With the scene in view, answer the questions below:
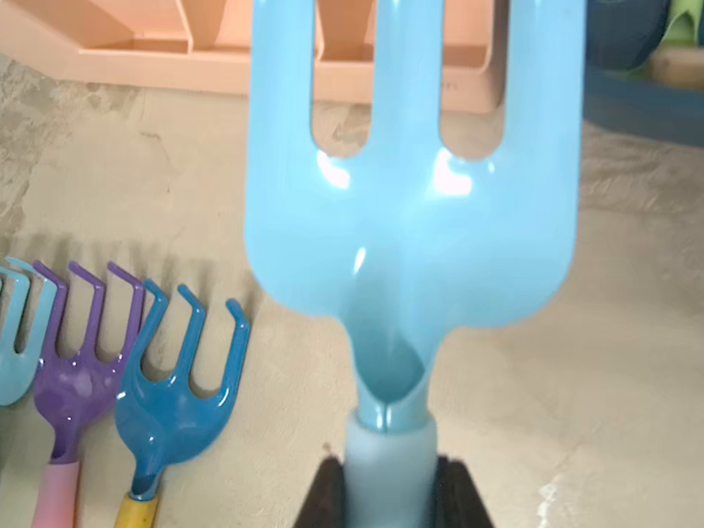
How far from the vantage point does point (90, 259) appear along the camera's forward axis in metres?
0.338

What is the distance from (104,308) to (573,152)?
322 mm

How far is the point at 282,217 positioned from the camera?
0.276 feet

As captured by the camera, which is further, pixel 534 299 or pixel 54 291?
pixel 54 291

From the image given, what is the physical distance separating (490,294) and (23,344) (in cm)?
36.4

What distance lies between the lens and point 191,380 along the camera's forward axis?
0.293m

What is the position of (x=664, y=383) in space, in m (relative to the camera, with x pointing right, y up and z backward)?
(0.138, -0.049, -0.202)

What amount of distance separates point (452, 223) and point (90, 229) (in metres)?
0.327

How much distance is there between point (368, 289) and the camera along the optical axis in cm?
8.3

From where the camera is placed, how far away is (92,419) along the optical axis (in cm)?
31.1

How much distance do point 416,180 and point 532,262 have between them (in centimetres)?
2.3

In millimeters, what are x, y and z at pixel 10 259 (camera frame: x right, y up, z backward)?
(-241, 5, -363)

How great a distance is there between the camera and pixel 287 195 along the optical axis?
84 mm

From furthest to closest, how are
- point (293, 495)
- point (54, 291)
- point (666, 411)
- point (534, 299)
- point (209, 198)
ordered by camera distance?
1. point (54, 291)
2. point (209, 198)
3. point (293, 495)
4. point (666, 411)
5. point (534, 299)

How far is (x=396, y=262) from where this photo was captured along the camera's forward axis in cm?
8.1

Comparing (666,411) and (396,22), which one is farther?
(666,411)

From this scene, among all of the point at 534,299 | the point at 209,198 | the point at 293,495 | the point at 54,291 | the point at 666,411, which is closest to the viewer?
the point at 534,299

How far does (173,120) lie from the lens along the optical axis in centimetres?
32.8

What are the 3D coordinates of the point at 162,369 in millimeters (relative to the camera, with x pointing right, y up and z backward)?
(-112, -58, -302)

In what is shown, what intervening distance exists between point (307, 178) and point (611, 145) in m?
0.198

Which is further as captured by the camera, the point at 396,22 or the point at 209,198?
the point at 209,198

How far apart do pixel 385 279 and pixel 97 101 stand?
1.163 feet

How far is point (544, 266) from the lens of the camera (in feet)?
0.253
